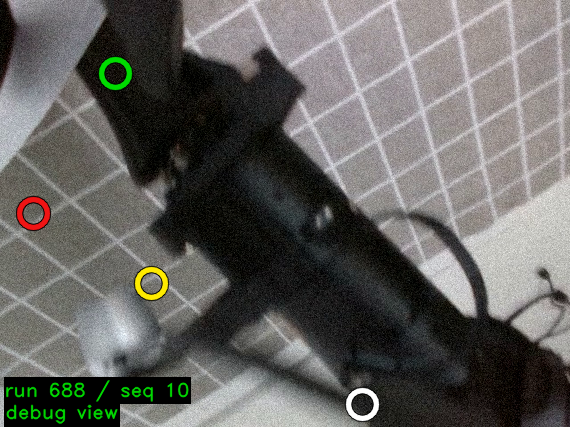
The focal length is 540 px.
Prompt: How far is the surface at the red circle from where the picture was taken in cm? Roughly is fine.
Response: 34 cm

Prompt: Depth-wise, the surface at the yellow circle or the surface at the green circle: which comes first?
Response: The surface at the green circle

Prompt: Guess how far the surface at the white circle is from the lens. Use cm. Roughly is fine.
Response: 22 cm

